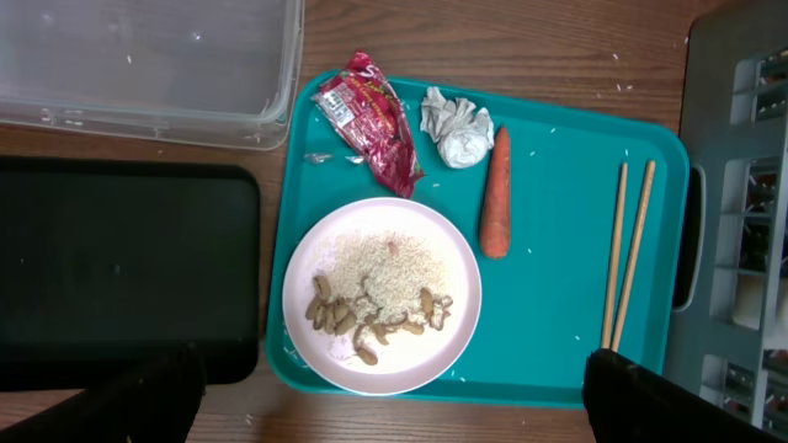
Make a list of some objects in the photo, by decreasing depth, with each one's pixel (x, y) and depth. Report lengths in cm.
- wooden chopstick: [635, 244]; 42.5 cm
- wooden chopstick: [612, 283]; 42.2 cm
- teal tray: [539, 325]; 41.6 cm
- white plate: [409, 363]; 39.0 cm
- orange carrot: [495, 230]; 38.1 cm
- gray plastic basket: [725, 339]; 37.0 cm
- crumpled white paper: [463, 139]; 36.8 cm
- red snack wrapper: [360, 102]; 36.8 cm
- clear plastic container: [218, 73]; 36.3 cm
- black tray: [107, 268]; 35.5 cm

